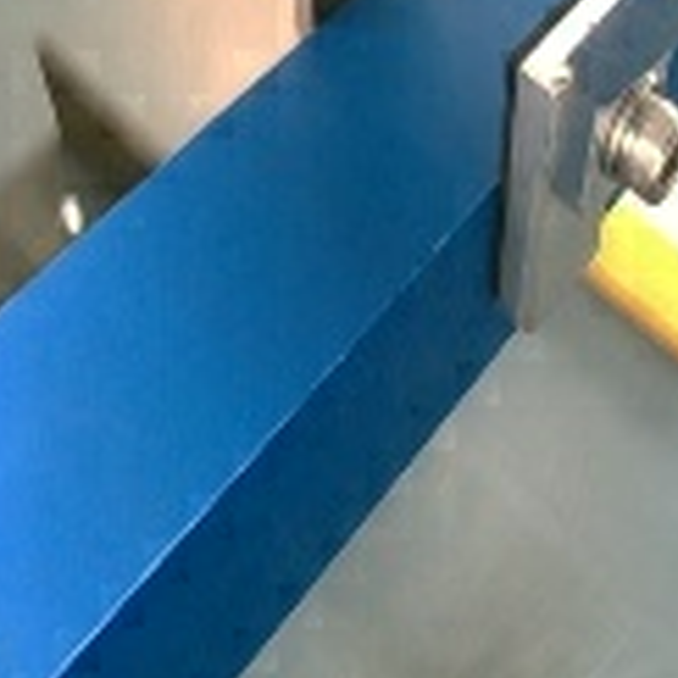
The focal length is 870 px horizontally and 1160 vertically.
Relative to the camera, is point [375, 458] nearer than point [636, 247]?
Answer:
yes
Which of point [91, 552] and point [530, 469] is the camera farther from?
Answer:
point [530, 469]
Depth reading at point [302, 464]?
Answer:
10.9 centimeters
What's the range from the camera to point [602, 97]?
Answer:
10.7 centimeters
